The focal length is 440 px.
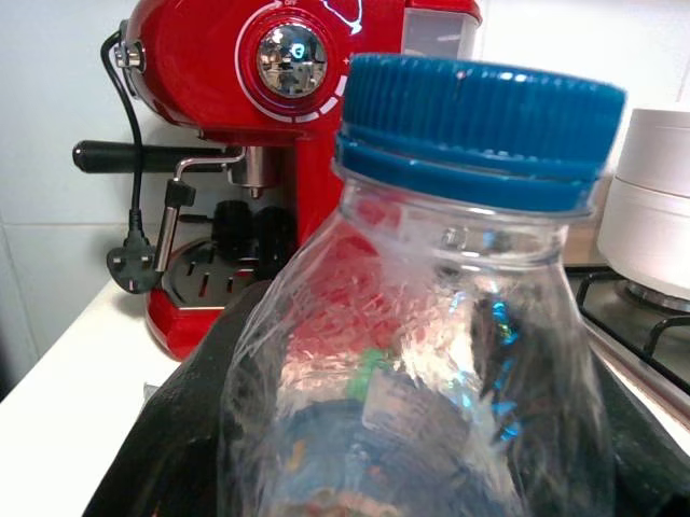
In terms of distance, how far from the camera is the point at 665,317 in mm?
426

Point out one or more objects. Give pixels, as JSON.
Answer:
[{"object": "blue cap", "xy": [480, 120]}]

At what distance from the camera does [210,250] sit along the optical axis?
18.15 inches

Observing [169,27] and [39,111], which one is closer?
[169,27]

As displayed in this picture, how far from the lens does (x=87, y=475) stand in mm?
251

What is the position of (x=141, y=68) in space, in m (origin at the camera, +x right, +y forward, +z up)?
(-0.136, 0.285, 0.124)

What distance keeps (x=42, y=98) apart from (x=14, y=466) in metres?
0.362

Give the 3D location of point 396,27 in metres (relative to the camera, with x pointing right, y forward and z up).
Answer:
(0.030, 0.281, 0.149)

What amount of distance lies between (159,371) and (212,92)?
0.213 metres

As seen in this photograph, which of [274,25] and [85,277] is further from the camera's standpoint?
[85,277]

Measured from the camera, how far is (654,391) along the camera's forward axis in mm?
347

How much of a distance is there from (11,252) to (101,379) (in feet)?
0.934

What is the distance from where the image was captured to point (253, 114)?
0.937 ft

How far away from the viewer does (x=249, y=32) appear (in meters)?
0.265

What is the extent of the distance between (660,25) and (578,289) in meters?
0.346

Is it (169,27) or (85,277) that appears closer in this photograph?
(169,27)

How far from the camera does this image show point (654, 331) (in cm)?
38.9

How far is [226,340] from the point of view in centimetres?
7.5
